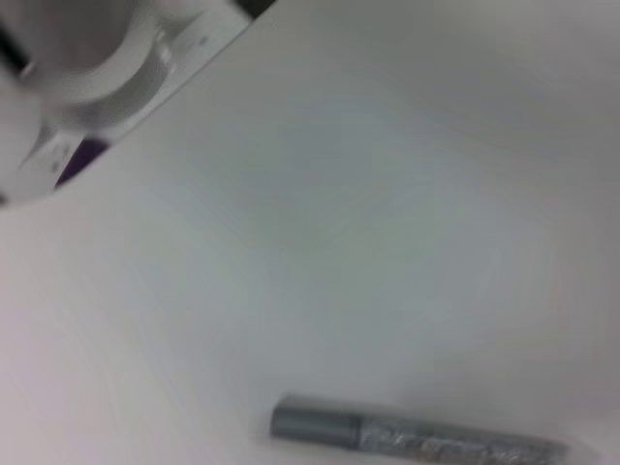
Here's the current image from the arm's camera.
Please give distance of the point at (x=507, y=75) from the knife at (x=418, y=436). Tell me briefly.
Straight line: 6.3 inches.
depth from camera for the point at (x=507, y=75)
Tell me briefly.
Estimated at 10.4 inches.
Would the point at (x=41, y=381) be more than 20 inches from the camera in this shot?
no
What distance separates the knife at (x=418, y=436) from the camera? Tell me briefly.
About 8.9 inches from the camera.
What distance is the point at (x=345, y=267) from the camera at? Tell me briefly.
Close to 9.5 inches.
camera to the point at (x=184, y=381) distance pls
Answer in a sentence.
The point at (x=184, y=381) sits about 8.9 inches away.
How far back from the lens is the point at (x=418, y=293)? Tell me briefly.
Estimated at 9.5 inches.
